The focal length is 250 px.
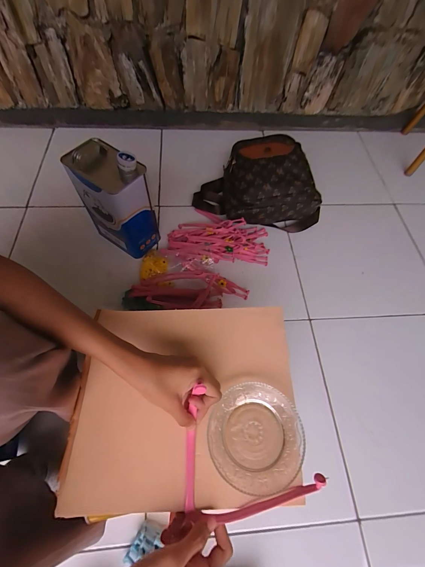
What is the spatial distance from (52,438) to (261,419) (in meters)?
0.460

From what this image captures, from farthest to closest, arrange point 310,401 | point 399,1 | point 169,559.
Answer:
1. point 399,1
2. point 310,401
3. point 169,559

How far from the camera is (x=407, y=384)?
1.977 feet

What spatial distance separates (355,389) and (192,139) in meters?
0.944

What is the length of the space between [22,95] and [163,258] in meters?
0.735

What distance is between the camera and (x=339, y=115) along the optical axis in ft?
3.118

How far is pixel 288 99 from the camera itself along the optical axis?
0.888 meters

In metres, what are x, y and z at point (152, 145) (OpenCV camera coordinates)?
(-0.225, -0.515, 0.952)

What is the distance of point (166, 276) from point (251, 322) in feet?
1.057

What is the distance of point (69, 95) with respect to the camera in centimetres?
83.3

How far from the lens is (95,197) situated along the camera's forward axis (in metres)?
0.557

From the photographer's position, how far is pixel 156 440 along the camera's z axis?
0.306 m

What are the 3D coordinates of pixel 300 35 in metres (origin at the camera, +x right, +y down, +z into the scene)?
(0.255, -0.721, 0.738)

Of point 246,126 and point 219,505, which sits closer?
point 219,505

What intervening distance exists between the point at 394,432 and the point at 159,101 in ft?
3.782

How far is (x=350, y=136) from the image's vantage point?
97.4 cm

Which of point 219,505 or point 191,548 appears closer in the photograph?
point 191,548

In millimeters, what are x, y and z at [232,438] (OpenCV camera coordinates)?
(26, 193, 316)

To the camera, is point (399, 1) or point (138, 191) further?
point (399, 1)

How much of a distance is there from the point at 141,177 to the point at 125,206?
72 mm

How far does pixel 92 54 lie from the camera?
74.7 centimetres

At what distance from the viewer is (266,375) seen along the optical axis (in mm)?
354

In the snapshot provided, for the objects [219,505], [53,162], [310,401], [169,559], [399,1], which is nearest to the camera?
[169,559]
